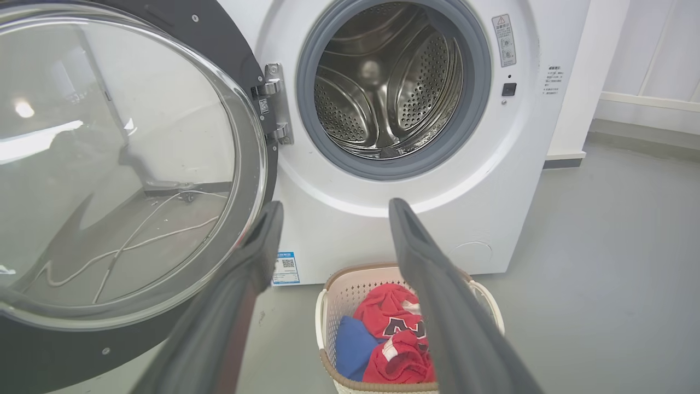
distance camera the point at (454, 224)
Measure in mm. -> 592 millimeters
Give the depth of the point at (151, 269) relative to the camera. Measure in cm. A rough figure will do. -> 31 centimeters
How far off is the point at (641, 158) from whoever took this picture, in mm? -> 1199 millimeters
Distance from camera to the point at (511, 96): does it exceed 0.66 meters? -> No
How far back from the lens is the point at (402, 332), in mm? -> 455 millimeters
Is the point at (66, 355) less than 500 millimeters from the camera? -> Yes
